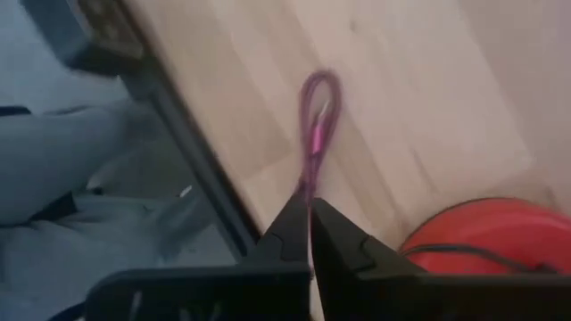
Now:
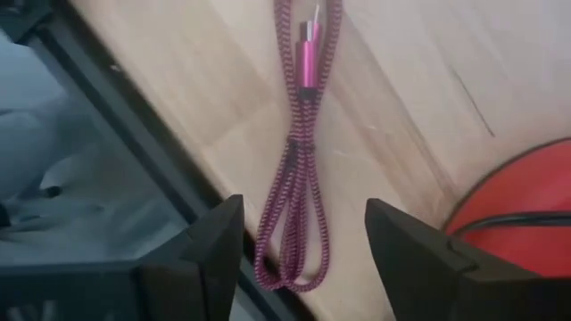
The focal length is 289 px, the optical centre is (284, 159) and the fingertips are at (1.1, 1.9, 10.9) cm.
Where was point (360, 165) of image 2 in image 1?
[345, 202]
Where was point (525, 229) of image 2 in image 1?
[447, 254]
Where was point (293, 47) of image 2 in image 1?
[308, 126]
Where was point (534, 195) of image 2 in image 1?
[456, 233]
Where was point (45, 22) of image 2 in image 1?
[155, 90]
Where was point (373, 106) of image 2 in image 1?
[358, 166]
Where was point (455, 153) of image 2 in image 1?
[409, 200]
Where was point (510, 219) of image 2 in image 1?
[440, 247]
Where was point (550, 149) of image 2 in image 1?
[469, 205]
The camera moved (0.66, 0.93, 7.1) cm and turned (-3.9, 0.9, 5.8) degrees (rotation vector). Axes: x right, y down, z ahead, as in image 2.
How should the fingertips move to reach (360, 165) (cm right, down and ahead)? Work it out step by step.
In image 1: (345, 202)
Lens distortion: small
Corrected for the turn = (345, 202) rotated by (3.9, -0.9, -5.8) degrees = (343, 176)
Parallax in x = 343 - 360 = -17 px
Pixels from centre = 343 - 284 = 59 px
Depth = (focal length * move right - pixels from centre * move ahead) / parallax = (289 * 0.66 - 59 * 7.1) / (-17) = (190.74 - 418.9) / (-17) = -228.16 / (-17) = 13.4 cm
Right of the camera = (x - centre x) * depth / focal length = (360 - 284) * 13.4 / 289 = 3.5 cm
Down from the camera = (y - centre y) * depth / focal length = (165 - 159) * 13.4 / 289 = 0.3 cm
Offset = (right, down, depth) - fingertips = (3.5, 0.3, 13.4) - (1.1, 1.9, 10.9) = (2.4, -1.6, 2.5) cm
Would closing now pinch that exact spot? no
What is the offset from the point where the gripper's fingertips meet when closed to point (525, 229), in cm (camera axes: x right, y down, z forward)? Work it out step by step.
In image 1: (447, 254)
Lens distortion: small
Corrected for the turn = (447, 254) rotated by (3.9, -0.9, -5.8) degrees = (446, 216)
Parallax in x = 446 - 525 = -79 px
Pixels from centre = 446 - 284 = 162 px
Depth = (focal length * move right - pixels from centre * move ahead) / parallax = (289 * 0.66 - 162 * 7.1) / (-79) = (190.74 - 1150.2) / (-79) = -959.46 / (-79) = 12.1 cm
Right of the camera = (x - centre x) * depth / focal length = (525 - 284) * 12.1 / 289 = 10.1 cm
Down from the camera = (y - centre y) * depth / focal length = (229 - 159) * 12.1 / 289 = 2.9 cm
Offset = (right, down, depth) - fingertips = (10.1, 2.9, 12.1) - (1.1, 1.9, 10.9) = (9.0, 1.0, 1.2) cm
Would closing now pinch that exact spot? no
